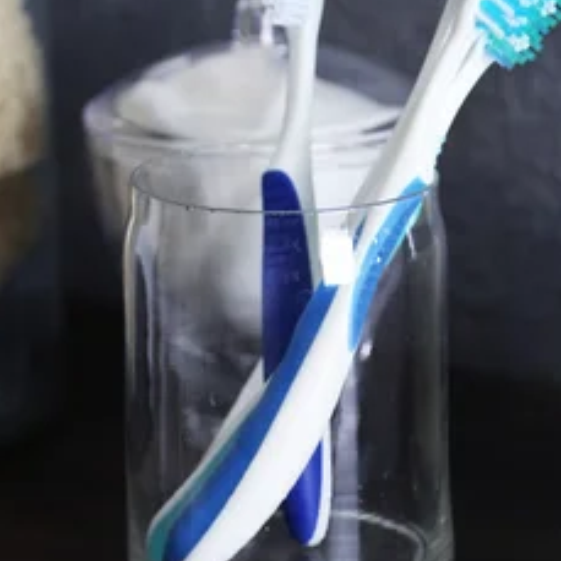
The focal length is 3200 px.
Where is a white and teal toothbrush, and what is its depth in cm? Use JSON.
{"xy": [402, 175], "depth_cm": 73.9}
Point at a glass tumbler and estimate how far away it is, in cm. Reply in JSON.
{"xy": [224, 366], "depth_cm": 76.1}
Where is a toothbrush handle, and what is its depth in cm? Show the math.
Position in the image: (282, 327)
Endpoints: (273, 170), (312, 542)
Size in the image = √((312 − 273)² + (542 − 170)²) = 374 px
Real size ≈ 8.6 cm
Distance = focal length × real size ÷ size in the image = 3200 × 8.6 ÷ 374 = 73.6 cm
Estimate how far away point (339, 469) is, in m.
0.749
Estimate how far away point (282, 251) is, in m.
0.736
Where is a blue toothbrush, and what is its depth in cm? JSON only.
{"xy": [295, 204], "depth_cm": 75.8}
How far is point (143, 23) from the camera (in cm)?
95.5
